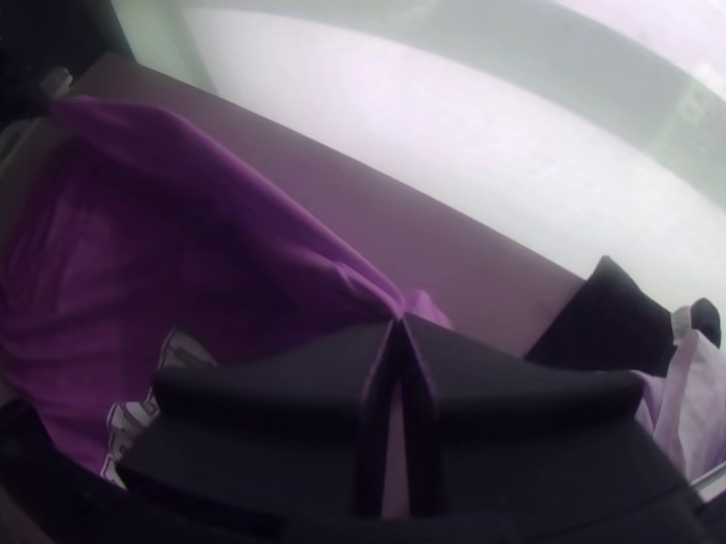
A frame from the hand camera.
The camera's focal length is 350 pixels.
Prompt: Which has the larger distance to the camera, point (643, 294) or point (547, 434)?
Response: Point (643, 294).

Prompt: How far is point (547, 434) located from point (173, 398)?
Response: 50 mm.

Prompt: Who is nearer to the camera, point (282, 108) or point (520, 344)?
Response: Point (520, 344).

Prompt: 30 mm: is point (173, 398) farther than that from the camera?
Response: Yes.

Prompt: depth from camera for point (383, 159)
Response: 404 mm.

Prompt: What is the true 3D distance from point (519, 302) to point (643, 294)?
Response: 110 mm.

Prompt: what is distance of point (519, 302) to the camera
Response: 226 mm.

